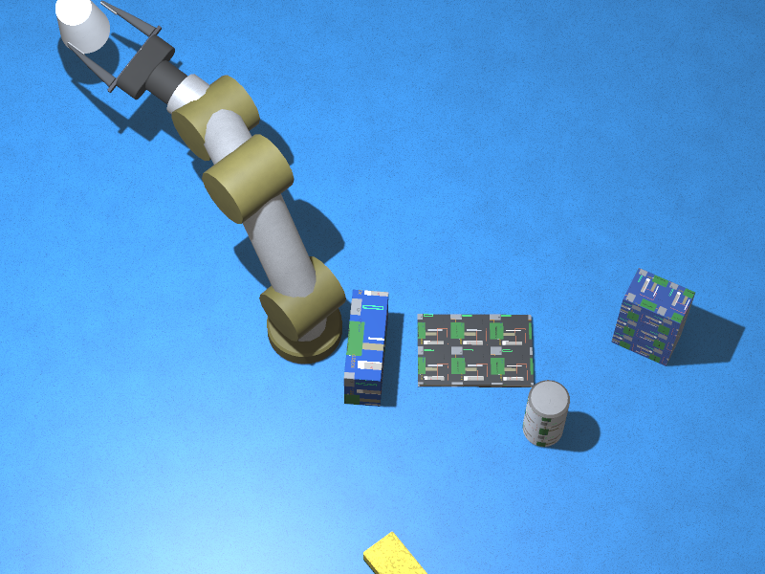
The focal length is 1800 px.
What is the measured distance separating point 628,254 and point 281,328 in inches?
24.48

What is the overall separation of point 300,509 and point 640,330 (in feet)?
2.038

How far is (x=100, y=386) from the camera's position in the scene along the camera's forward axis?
2958 millimetres

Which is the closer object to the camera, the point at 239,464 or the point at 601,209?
the point at 239,464

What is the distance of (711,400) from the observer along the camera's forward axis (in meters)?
2.954

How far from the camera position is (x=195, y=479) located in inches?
113.44

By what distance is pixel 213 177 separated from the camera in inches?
105.88

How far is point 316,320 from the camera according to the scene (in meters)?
2.881

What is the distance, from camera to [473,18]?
3313 millimetres

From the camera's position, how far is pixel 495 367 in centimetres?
296.7

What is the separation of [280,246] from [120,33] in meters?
0.722

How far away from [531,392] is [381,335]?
10.29 inches

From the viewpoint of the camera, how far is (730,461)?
2.903 m

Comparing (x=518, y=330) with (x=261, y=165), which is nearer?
(x=261, y=165)

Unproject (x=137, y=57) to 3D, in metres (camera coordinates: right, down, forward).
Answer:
(-0.390, -0.364, 2.856)

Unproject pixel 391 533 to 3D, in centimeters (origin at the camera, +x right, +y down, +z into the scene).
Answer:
(1.4, 38.5, 280.9)

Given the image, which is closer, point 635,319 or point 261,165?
point 261,165
